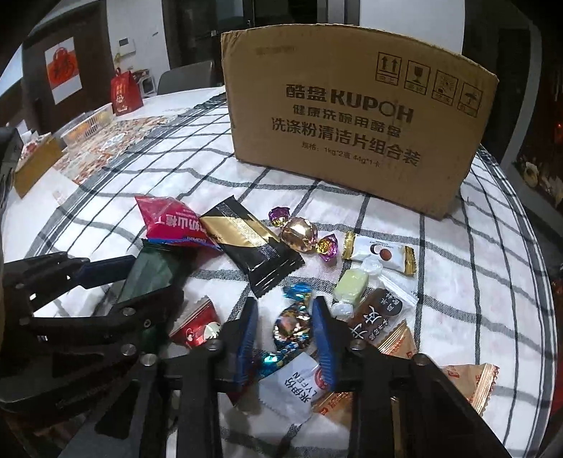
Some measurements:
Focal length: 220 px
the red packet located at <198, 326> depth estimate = 11 cm
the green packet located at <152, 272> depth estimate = 14 cm
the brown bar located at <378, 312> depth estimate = 11 cm
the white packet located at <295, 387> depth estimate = 9 cm
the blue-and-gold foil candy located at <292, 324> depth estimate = 11 cm
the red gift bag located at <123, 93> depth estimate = 58 cm
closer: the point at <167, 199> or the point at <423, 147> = The point at <423, 147>
